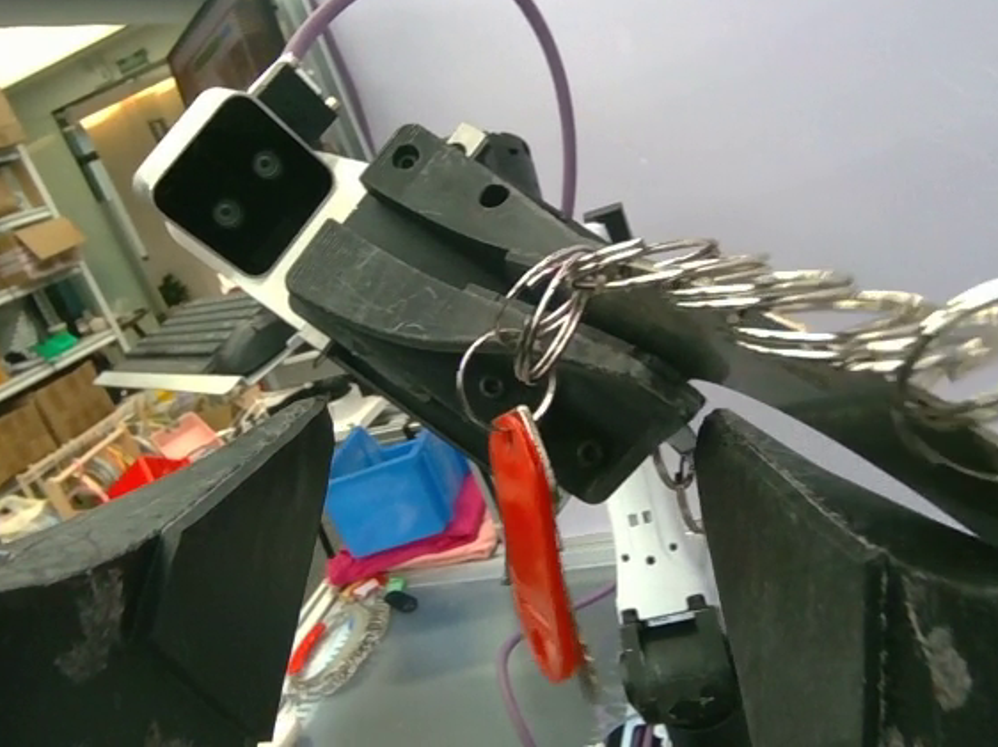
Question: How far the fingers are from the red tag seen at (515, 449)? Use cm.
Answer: 1.7 centimetres

